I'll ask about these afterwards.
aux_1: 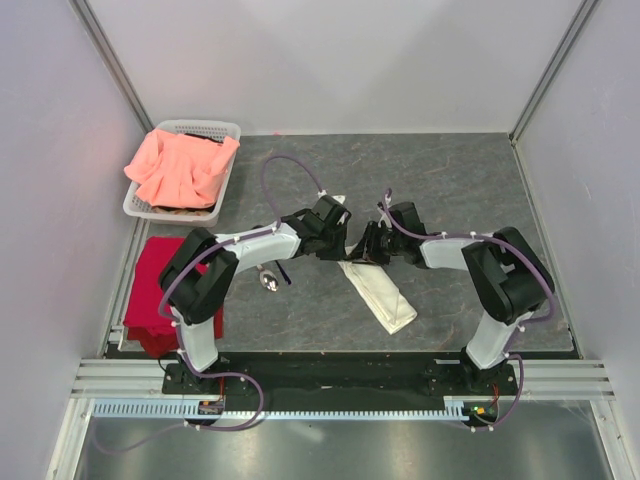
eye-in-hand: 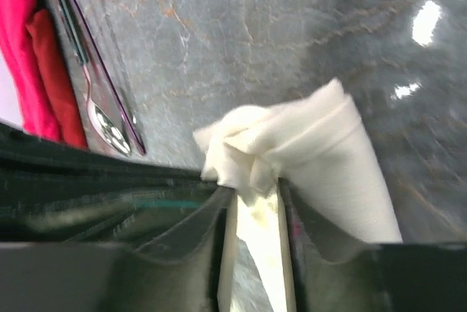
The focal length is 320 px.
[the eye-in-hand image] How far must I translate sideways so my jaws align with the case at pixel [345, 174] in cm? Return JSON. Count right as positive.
{"right_cm": 3.4}
